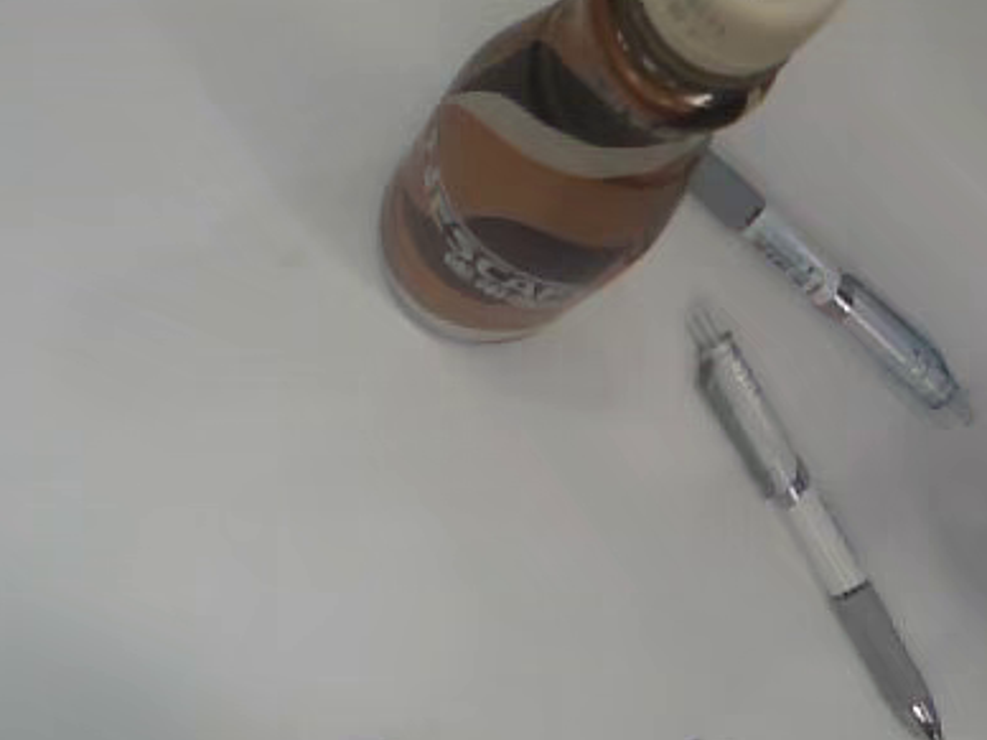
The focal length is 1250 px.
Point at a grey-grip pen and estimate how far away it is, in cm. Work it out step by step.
Location: (728, 385)
Endpoints: (690, 314), (926, 739)
Size in the image = √((926 − 690)² + (739 − 314)²) = 486 px
Physical size ≈ 14.7 cm
Distance = focal length × physical size ÷ size in the image = 1250 × 14.7 ÷ 486 = 37.8 cm
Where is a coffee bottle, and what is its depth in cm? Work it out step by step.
Location: (548, 171)
Endpoints: (505, 33), (688, 174)
Size in the image = √((688 − 505)² + (174 − 33)²) = 231 px
Physical size ≈ 4.8 cm
Distance = focal length × physical size ÷ size in the image = 1250 × 4.8 ÷ 231 = 26.0 cm
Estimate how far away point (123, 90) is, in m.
0.32
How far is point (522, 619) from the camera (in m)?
0.34
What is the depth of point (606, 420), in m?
0.36
